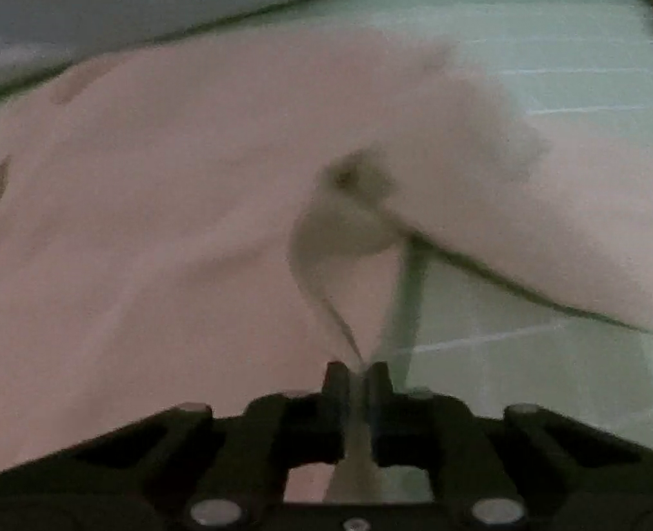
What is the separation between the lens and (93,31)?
39.6 cm

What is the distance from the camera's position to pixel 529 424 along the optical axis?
79 millimetres

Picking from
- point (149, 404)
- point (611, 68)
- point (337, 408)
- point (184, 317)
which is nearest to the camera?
point (337, 408)

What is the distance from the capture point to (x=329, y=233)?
0.197 meters

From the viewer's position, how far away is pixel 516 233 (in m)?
0.207

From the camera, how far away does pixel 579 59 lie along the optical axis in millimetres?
292

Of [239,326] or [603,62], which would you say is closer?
[239,326]

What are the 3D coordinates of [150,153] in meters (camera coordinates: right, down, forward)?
(-0.110, -0.069, 0.280)

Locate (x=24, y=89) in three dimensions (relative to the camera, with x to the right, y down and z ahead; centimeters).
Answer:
(-31.6, -17.9, 40.5)

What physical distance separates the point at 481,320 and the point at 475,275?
0.022m

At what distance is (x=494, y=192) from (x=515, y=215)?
0.055 feet

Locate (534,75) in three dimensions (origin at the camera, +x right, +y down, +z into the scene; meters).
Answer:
(0.138, -0.127, 0.284)

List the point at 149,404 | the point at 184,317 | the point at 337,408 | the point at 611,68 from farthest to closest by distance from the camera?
the point at 611,68, the point at 184,317, the point at 149,404, the point at 337,408

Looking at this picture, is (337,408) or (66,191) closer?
(337,408)

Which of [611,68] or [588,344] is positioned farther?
[611,68]

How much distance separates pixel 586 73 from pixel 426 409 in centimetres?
29.5

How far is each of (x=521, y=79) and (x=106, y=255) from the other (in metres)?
0.274

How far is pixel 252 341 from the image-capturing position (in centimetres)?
17.7

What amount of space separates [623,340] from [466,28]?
0.269 m

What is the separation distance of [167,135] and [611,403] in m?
0.283

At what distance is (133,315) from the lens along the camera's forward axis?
0.206 metres

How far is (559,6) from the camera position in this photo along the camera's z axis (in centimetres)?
34.6

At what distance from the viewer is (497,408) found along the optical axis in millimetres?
164
